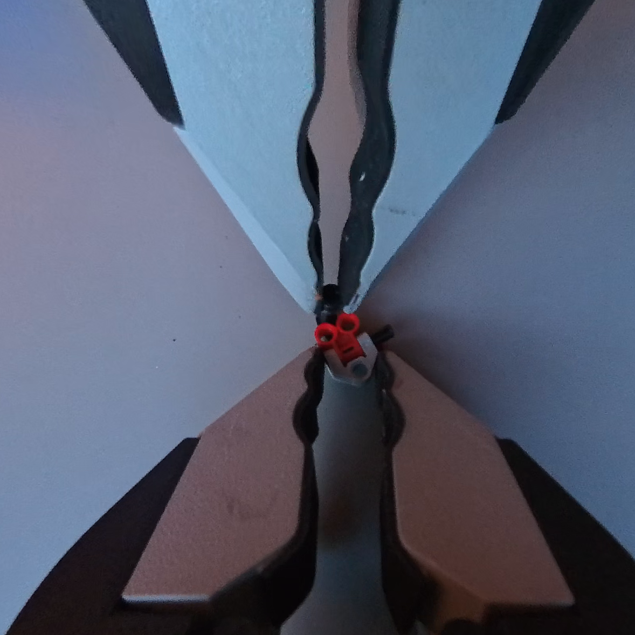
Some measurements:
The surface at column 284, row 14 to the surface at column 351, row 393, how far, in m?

0.105

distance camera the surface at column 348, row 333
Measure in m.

0.142

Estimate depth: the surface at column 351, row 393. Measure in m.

0.150

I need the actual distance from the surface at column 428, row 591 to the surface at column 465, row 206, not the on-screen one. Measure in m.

0.149

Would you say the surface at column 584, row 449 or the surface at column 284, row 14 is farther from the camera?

surface at column 584, row 449

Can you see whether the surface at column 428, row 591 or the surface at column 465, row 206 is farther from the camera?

surface at column 465, row 206

